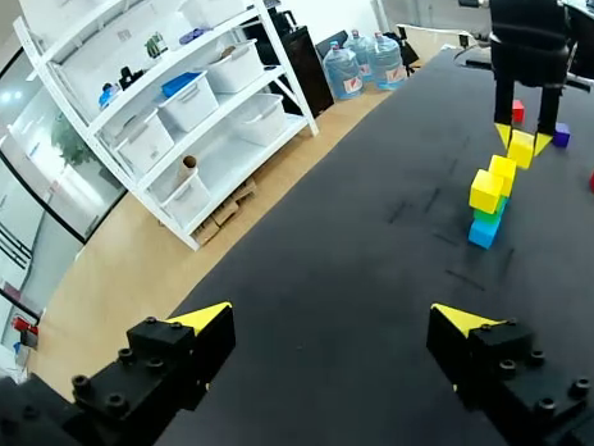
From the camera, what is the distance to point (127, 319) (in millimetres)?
1446

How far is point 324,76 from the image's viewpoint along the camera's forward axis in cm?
174.0

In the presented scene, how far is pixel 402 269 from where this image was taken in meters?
0.30

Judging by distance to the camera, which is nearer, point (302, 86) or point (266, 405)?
point (266, 405)

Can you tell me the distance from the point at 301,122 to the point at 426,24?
1873mm

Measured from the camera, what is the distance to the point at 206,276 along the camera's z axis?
16.17 inches

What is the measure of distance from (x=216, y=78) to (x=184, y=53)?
0.934 ft

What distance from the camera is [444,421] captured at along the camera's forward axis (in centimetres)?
18.1

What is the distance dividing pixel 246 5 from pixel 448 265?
1566 mm

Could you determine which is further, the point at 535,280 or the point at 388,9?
the point at 388,9

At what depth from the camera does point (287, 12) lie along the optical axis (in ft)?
4.67

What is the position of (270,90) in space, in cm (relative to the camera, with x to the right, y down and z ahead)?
(-19.8, -89.6, 167.7)

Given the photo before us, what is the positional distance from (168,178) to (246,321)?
133.0 centimetres

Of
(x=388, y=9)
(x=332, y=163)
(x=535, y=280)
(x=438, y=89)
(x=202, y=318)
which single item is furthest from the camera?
(x=388, y=9)

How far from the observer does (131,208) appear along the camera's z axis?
225.8 centimetres

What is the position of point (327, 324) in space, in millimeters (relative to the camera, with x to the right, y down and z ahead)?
(33, 118, 296)

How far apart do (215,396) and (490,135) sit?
580 mm

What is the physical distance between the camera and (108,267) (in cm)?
187.3

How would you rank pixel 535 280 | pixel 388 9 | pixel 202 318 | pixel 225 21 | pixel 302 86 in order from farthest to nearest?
pixel 388 9
pixel 302 86
pixel 225 21
pixel 535 280
pixel 202 318

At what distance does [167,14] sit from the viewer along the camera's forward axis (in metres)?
1.12

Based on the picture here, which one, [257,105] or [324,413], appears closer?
[324,413]

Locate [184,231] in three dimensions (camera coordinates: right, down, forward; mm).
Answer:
(-647, 53, 1460)

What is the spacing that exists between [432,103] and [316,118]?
1.51 metres
